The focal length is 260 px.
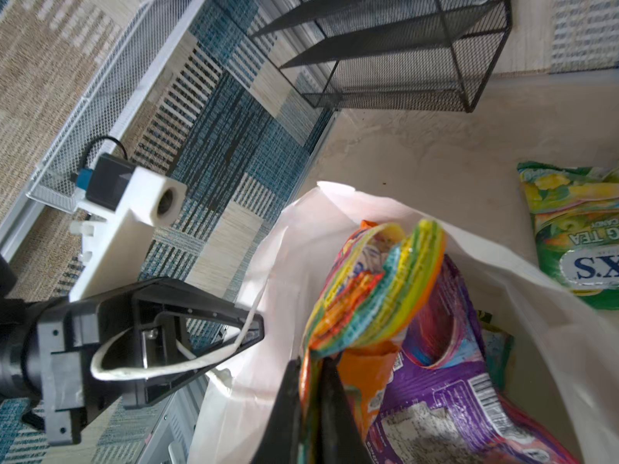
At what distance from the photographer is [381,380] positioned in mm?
104

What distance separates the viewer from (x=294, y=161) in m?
0.697

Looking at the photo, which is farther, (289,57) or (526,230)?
(289,57)

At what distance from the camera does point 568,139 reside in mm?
329

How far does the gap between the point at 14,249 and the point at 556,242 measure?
28.27 inches

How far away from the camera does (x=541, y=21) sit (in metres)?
0.342

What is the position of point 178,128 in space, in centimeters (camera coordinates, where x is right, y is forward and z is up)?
(-25.4, 50.6, 18.9)

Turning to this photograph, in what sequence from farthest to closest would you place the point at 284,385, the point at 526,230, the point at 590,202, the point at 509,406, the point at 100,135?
1. the point at 100,135
2. the point at 526,230
3. the point at 590,202
4. the point at 509,406
5. the point at 284,385

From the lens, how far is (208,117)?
53.4cm

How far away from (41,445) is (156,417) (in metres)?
0.203

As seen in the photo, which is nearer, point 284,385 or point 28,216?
point 284,385

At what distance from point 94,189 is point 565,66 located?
57.4 centimetres

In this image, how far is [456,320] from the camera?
0.178 metres

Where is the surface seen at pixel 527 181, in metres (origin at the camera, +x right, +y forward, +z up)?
(0.264, 0.316, 0.058)

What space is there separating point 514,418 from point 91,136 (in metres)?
0.573

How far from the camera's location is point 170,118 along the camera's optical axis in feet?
1.617

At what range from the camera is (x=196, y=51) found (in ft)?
1.600

